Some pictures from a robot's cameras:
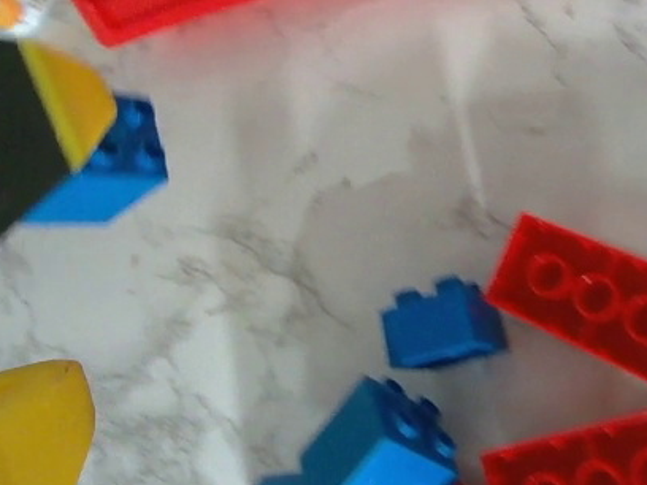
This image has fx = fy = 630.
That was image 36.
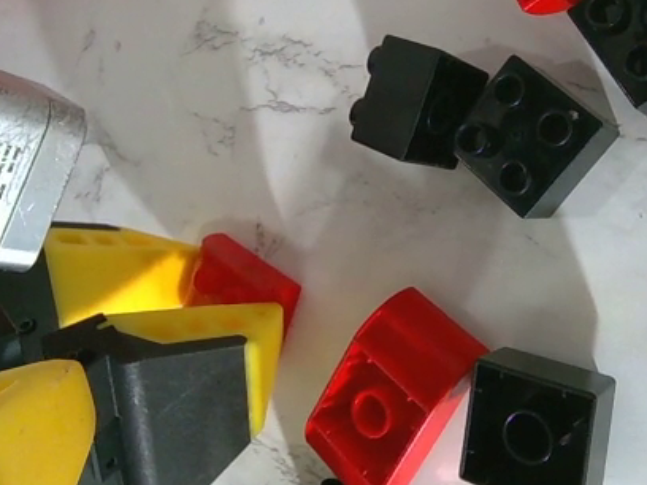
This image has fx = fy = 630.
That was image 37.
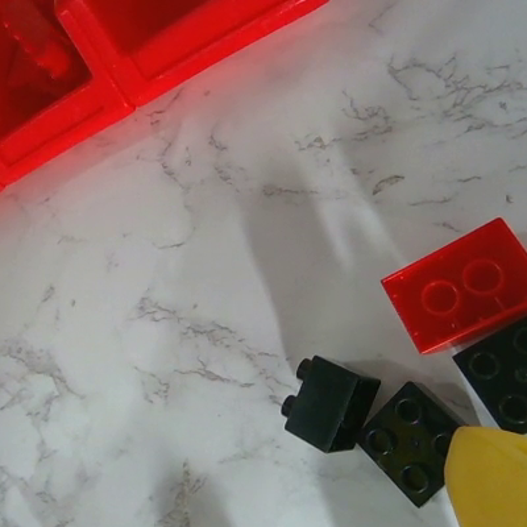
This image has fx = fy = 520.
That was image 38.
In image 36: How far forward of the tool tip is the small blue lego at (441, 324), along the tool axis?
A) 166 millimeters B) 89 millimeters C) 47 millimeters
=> B
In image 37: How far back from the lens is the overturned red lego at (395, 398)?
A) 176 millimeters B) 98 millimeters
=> A
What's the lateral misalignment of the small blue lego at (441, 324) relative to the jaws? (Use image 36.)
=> Right: 13 millimeters.
